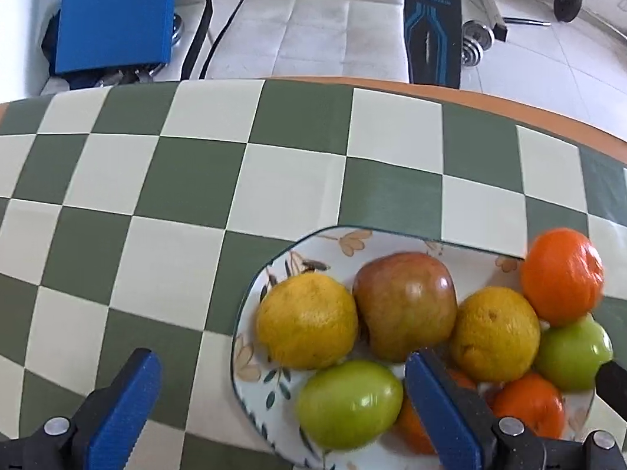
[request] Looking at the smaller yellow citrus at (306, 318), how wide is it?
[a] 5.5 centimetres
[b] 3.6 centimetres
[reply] a
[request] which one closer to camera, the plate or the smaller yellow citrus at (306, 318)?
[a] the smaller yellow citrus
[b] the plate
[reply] a
